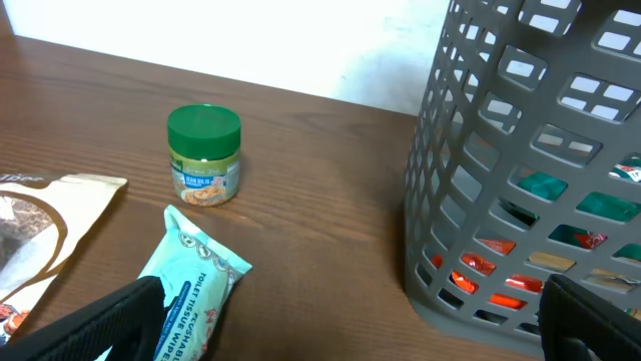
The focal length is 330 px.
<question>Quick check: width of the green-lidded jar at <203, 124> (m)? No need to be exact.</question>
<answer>0.06m.</answer>
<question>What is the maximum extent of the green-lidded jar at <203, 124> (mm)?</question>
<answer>100mm.</answer>
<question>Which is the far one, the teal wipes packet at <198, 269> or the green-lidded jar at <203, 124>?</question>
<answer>The green-lidded jar.</answer>
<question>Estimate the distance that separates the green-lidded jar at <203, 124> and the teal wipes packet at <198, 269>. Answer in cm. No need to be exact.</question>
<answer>14cm.</answer>
